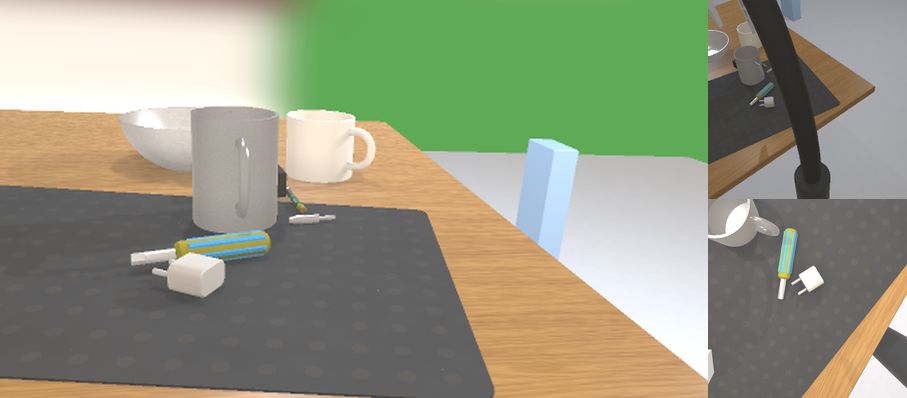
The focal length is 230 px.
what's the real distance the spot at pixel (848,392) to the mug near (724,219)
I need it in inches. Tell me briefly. 14.1 inches
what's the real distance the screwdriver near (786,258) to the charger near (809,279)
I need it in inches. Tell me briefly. 1.9 inches
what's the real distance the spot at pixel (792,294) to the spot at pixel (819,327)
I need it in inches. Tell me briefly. 2.9 inches
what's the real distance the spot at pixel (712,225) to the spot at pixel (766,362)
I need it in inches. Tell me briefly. 9.4 inches
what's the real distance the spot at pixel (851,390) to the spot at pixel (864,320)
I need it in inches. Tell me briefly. 5.1 inches
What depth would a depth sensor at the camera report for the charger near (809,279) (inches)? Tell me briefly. Depth: 14.2 inches.
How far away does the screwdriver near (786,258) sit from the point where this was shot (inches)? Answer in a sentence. The depth is 13.9 inches.
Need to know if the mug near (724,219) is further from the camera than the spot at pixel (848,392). no
